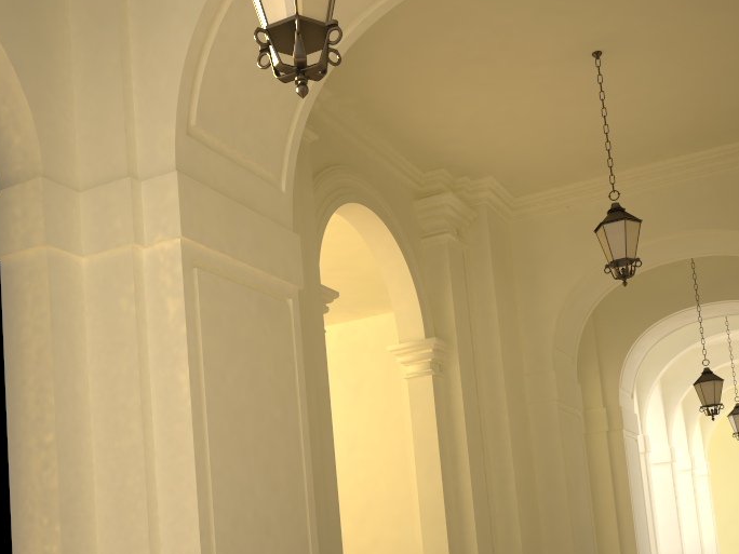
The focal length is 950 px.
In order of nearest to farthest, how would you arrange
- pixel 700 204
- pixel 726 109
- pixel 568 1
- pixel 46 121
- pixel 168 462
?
1. pixel 168 462
2. pixel 46 121
3. pixel 568 1
4. pixel 726 109
5. pixel 700 204

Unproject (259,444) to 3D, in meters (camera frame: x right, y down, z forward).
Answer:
(-0.75, 1.13, 6.35)

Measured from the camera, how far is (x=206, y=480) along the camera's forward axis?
228 inches

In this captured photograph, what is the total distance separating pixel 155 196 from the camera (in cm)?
621

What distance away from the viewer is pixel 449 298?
1260 centimetres

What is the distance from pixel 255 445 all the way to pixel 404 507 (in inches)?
518

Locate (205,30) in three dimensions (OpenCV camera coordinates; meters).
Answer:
(-1.04, -1.54, 6.49)

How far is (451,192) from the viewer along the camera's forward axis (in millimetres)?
12722

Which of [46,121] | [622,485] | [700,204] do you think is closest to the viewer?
[46,121]

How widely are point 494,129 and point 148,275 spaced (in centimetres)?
680

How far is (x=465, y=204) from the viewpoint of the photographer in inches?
517

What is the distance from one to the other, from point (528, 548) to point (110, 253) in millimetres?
8176

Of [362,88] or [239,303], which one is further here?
[362,88]

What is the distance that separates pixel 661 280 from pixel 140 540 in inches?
548

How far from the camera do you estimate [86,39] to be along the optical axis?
21.9 feet

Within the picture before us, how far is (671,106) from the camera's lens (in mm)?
11811

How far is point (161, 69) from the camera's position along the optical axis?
6.46m

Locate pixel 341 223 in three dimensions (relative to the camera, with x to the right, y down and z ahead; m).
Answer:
(-0.42, -0.79, 14.92)

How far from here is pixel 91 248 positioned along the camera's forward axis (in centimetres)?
623

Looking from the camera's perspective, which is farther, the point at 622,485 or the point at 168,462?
the point at 622,485

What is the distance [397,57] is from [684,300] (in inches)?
367

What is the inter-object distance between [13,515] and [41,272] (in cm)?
150

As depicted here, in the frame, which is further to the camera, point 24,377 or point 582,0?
point 582,0
